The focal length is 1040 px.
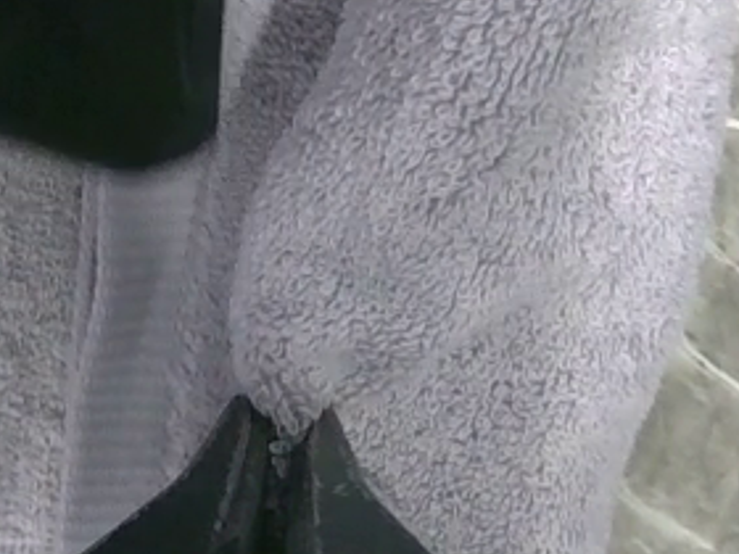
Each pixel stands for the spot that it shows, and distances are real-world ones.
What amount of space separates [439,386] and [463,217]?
23 mm

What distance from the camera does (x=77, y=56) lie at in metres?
0.10

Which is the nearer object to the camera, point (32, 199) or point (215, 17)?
point (215, 17)

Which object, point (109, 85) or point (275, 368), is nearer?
point (109, 85)

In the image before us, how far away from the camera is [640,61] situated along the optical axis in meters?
0.14

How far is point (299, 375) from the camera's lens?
0.456 feet

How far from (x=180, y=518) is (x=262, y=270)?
4.9cm

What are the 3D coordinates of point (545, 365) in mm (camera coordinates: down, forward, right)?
(12, 146, 25)

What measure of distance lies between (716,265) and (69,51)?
13.2cm

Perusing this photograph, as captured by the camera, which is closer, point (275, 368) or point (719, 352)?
point (275, 368)

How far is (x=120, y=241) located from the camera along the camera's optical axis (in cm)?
15.0

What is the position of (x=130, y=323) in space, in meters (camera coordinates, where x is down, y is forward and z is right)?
(0.007, 0.152, -0.036)

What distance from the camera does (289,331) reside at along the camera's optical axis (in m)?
0.14

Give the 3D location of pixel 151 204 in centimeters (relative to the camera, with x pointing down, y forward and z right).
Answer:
(-1.1, 15.0, -3.2)

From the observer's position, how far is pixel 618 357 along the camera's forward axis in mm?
149

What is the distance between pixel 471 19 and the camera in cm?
13.9

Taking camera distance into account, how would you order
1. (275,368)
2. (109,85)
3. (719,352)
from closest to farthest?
1. (109,85)
2. (275,368)
3. (719,352)

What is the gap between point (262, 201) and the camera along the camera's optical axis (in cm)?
14.3

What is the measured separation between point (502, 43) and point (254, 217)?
0.04 metres

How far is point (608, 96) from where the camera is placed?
5.55 inches

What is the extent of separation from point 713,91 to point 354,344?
62 mm

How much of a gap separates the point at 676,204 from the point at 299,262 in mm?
54

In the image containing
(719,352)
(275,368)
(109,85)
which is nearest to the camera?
(109,85)
